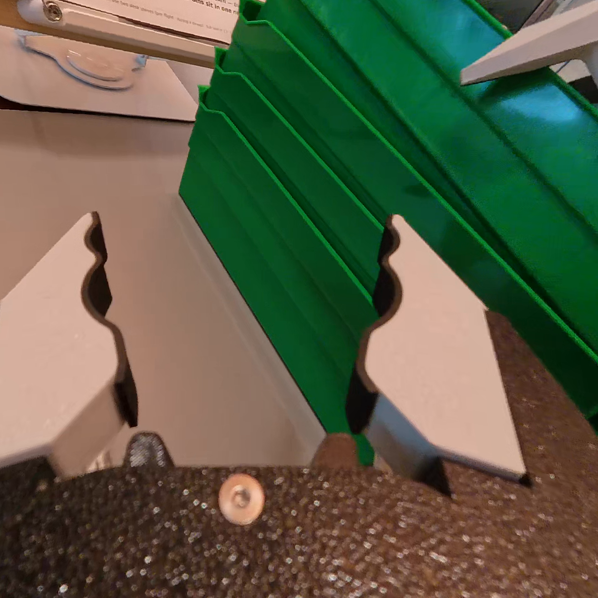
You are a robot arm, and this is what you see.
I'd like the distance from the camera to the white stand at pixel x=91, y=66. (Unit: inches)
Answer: 13.4 in
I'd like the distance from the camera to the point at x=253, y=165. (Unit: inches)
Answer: 9.4 in
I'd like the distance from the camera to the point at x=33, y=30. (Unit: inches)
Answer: 8.2 in
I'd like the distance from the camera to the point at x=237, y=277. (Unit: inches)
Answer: 11.6 in
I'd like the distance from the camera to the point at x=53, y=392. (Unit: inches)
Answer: 2.5 in
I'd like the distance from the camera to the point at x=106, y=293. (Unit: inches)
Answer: 3.9 in
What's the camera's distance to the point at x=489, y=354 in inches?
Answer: 3.4 in
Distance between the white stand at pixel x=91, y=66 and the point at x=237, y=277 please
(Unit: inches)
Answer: 11.8 in
